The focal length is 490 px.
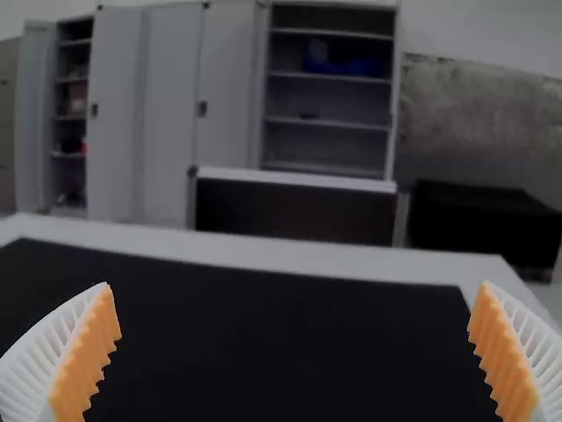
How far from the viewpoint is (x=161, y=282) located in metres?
0.816

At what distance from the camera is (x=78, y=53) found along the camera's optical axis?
150.25 inches

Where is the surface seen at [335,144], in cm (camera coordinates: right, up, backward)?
(38.1, 59.2, -378.5)

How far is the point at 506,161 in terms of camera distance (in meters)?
3.709

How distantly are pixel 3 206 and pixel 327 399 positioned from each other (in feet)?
14.660

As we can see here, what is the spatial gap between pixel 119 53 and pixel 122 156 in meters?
0.836

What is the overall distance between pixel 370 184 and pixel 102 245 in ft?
3.240

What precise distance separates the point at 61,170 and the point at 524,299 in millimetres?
4233

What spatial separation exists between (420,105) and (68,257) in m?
3.387

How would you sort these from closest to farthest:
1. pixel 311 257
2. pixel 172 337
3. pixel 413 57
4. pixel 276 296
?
1. pixel 172 337
2. pixel 276 296
3. pixel 311 257
4. pixel 413 57

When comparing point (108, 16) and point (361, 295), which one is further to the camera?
point (108, 16)

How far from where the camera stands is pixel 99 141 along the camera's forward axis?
3424 millimetres

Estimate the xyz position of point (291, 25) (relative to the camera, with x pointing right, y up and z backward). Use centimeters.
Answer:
(2.9, 150.4, -348.5)

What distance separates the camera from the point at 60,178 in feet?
13.524

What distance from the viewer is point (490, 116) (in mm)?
3638

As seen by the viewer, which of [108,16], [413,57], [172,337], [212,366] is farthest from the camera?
[413,57]

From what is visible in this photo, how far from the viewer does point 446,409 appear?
486mm

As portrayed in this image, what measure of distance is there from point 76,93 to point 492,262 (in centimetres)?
385.5

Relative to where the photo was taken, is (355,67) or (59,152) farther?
(59,152)

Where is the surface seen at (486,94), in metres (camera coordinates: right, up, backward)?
(1.655, 1.040, -3.594)

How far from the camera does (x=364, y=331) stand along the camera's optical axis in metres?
0.686

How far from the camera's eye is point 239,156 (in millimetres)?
3596

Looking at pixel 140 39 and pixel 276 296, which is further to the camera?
pixel 140 39
